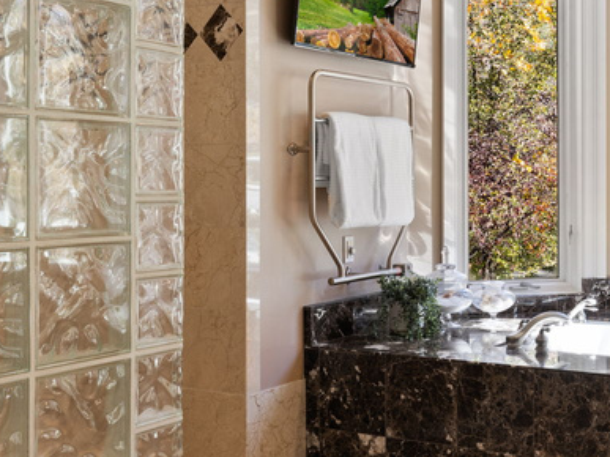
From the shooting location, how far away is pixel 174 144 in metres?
2.54

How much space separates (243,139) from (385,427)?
3.49 ft

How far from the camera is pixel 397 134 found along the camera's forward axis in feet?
12.2

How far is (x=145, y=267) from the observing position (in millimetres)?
2486

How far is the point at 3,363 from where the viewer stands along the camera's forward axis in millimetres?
2190

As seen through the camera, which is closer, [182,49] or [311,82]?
[182,49]

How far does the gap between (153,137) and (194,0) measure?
1.11 m

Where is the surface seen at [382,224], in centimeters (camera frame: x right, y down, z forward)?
(29, -2, 367)

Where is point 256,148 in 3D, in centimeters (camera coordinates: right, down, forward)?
(-15, -27, 336)

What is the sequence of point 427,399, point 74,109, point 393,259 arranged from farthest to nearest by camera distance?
point 393,259 > point 427,399 > point 74,109

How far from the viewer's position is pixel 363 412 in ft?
11.2

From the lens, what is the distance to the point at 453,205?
412 cm

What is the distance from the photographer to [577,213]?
13.8ft

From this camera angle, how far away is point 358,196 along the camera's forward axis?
355cm

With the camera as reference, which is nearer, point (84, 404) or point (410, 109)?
point (84, 404)

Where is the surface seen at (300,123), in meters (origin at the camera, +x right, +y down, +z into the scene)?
(-0.01, -0.37, 3.54)

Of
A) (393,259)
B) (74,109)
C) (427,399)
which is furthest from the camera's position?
(393,259)

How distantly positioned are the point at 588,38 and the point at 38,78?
2669mm

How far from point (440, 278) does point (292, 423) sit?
759 millimetres

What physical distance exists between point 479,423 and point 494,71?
1.68 metres

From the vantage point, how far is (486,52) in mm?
4192

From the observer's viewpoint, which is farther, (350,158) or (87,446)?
(350,158)

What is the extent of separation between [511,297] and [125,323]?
1.88 meters
